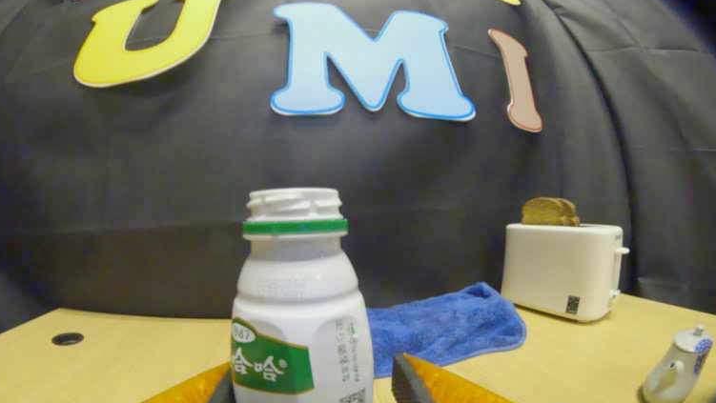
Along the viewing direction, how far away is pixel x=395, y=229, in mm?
~441 mm
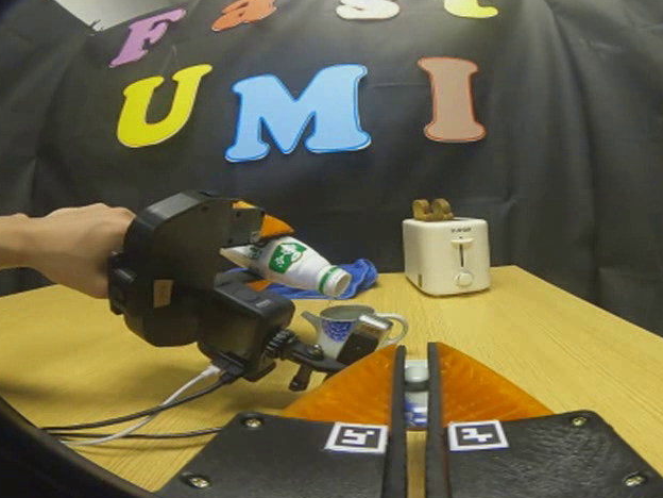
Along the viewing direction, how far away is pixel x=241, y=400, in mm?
~266 mm
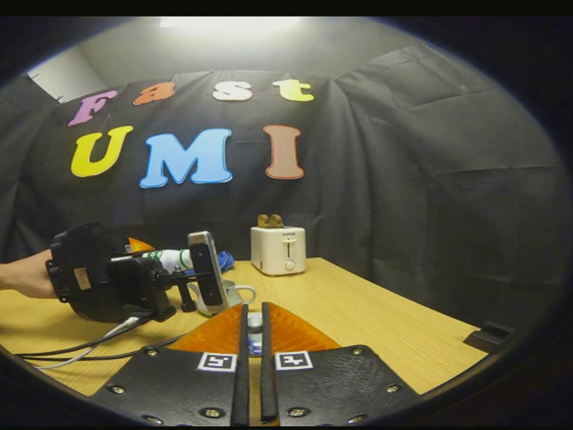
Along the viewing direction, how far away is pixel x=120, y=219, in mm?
~622 mm
